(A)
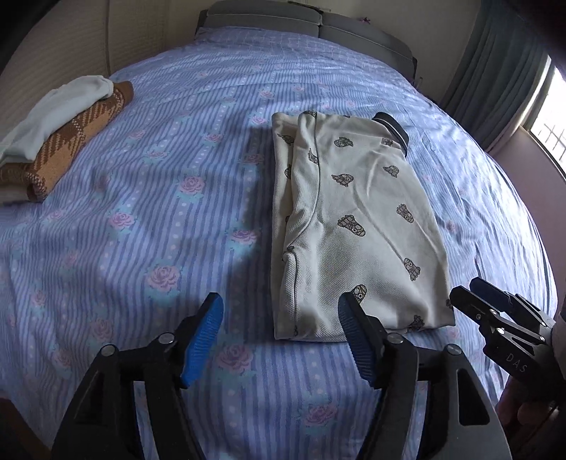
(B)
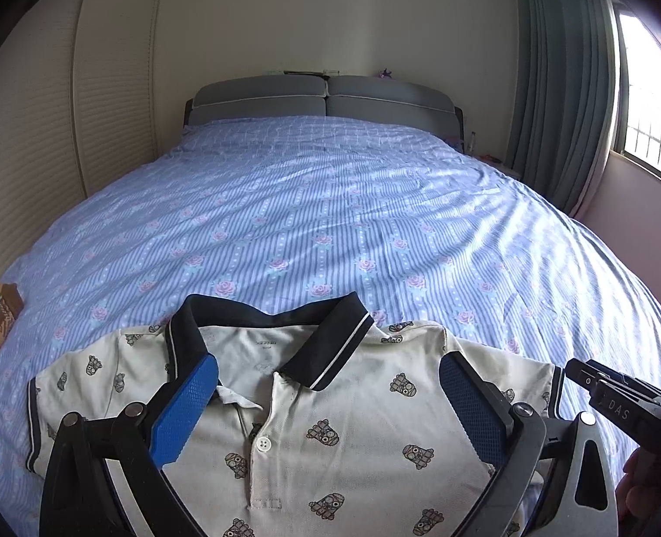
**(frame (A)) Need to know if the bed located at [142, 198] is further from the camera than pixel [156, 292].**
yep

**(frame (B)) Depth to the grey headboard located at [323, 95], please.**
144.9 cm

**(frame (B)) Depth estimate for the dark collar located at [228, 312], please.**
23.1 cm

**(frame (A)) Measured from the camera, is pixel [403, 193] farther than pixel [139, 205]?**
yep

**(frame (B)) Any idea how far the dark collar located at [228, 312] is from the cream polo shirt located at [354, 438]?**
15.4 cm

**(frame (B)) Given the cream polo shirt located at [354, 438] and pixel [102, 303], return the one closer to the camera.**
the cream polo shirt located at [354, 438]

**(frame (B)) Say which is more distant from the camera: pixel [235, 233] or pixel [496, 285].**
pixel [235, 233]

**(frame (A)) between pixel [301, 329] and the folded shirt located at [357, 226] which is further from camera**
the folded shirt located at [357, 226]

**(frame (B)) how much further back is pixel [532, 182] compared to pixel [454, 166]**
54.8 cm

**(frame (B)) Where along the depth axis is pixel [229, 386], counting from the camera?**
18.7 cm

